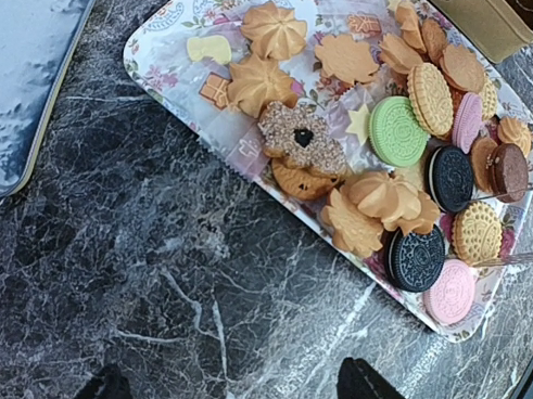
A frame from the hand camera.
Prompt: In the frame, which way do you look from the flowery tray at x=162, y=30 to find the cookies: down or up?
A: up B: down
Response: B

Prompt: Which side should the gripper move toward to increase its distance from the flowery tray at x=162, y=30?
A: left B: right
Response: B

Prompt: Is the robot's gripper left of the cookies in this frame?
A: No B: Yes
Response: B

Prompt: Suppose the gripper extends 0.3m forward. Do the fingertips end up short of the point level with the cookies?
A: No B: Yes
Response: A

